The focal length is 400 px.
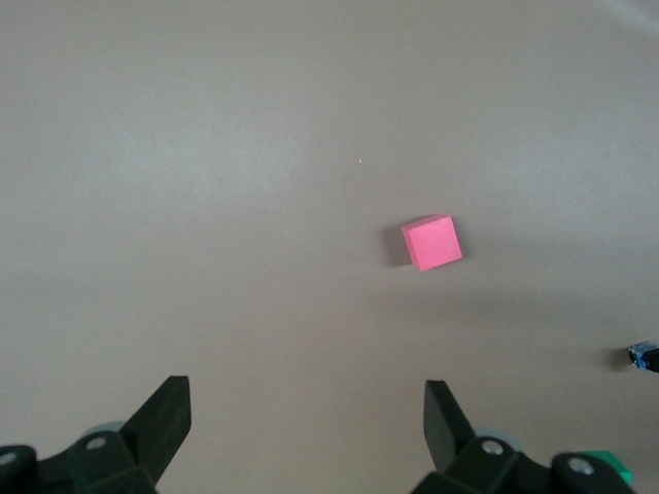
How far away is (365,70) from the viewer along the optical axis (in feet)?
1.846

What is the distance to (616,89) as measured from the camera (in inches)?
22.00

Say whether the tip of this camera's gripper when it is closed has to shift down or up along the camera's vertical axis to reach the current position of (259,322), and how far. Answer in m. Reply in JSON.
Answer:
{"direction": "down", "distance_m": 0.047}

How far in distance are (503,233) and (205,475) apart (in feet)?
2.004

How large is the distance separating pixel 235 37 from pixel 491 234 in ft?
1.526

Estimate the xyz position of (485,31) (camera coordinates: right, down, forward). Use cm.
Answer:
(21.3, -30.7, 55.2)

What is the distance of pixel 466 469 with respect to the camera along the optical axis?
0.312 ft

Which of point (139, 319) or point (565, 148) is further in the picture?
point (139, 319)

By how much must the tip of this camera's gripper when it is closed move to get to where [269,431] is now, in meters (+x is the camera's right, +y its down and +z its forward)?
(-0.091, 0.227, 0.473)

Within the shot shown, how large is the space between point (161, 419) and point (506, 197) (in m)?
0.566

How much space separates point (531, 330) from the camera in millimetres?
606

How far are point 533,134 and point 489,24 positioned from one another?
165mm

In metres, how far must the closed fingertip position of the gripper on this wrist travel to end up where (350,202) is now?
0.445

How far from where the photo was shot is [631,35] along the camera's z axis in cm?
54.9

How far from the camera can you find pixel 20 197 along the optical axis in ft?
1.955

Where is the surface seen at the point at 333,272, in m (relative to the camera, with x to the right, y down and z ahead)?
(0.001, 0.031, 0.601)

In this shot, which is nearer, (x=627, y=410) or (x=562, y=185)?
(x=562, y=185)

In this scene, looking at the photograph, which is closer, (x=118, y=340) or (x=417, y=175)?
(x=417, y=175)

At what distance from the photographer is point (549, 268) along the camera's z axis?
0.594 meters

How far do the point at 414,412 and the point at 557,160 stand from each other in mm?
436

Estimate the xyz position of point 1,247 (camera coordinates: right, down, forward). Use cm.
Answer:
(-50.8, -0.6, 60.7)

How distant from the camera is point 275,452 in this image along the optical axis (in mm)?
641

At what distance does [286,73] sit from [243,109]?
0.263 feet

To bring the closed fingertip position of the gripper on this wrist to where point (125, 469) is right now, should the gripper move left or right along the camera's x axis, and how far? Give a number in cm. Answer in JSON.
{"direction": "left", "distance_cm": 3.5}

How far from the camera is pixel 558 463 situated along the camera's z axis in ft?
0.314
